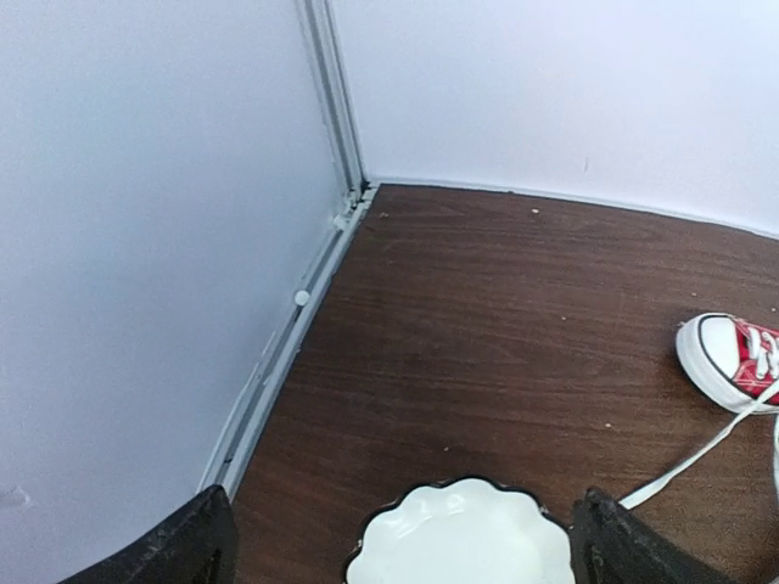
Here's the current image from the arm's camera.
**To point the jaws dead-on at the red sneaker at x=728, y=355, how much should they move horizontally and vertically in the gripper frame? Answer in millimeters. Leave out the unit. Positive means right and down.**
(265, 58)

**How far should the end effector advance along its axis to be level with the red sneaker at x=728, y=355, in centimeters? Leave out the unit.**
15.7

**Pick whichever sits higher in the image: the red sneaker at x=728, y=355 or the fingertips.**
the red sneaker at x=728, y=355

